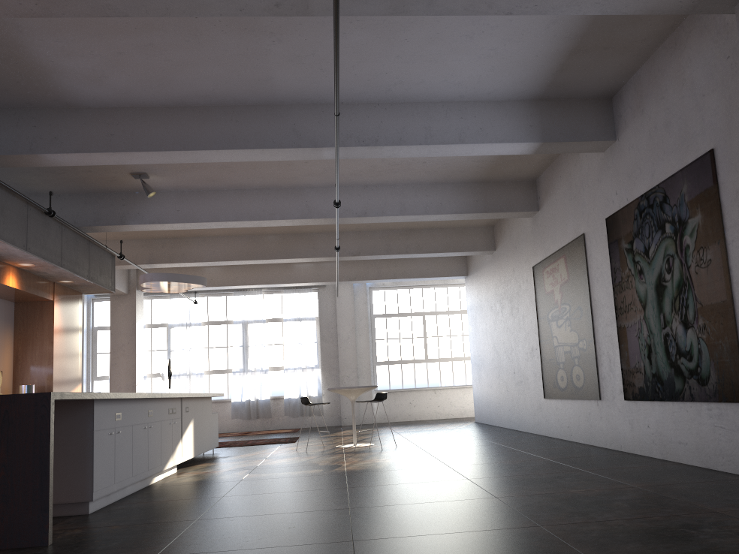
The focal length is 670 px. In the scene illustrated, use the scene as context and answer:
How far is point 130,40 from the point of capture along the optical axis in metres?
5.90

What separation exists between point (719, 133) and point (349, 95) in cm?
363

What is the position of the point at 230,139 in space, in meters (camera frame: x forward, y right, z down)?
(7.18, -1.48, -1.46)

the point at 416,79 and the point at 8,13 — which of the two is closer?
the point at 8,13

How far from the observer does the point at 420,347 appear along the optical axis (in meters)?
18.6

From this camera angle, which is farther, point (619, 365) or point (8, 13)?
point (619, 365)

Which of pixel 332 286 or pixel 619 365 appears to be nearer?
pixel 619 365

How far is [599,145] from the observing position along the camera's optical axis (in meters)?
7.51

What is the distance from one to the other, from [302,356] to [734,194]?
13965mm

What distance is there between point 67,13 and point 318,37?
6.93 ft

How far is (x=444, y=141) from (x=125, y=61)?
327 cm

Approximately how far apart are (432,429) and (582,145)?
779 cm

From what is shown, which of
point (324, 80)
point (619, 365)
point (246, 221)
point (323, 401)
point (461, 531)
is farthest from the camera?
point (323, 401)

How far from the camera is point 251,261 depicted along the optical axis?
13.0 metres

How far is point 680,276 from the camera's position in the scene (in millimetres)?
6093

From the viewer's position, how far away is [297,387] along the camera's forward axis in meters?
17.8

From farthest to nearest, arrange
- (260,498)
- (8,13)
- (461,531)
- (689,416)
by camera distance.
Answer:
(689,416), (260,498), (8,13), (461,531)

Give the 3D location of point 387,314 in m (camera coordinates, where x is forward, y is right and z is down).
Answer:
(18.70, 0.50, 1.05)

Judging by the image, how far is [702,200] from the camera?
224 inches

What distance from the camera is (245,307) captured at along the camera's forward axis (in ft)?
60.0

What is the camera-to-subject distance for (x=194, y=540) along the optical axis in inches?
161

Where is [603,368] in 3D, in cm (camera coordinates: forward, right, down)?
(796, 285, 112)

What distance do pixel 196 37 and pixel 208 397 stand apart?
594cm
